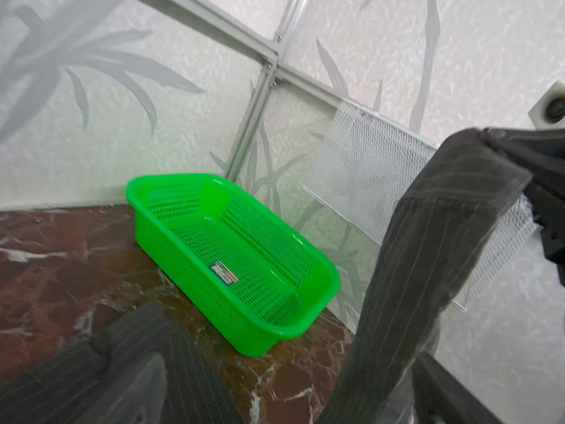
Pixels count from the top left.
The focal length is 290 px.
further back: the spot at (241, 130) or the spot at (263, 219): The spot at (241, 130).
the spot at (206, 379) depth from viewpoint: 13.4 inches.
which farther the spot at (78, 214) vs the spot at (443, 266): The spot at (78, 214).
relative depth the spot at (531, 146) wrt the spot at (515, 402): -12.8 inches.
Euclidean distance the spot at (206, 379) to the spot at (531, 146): 14.5 inches.
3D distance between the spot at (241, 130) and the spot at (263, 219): 10.6 inches.
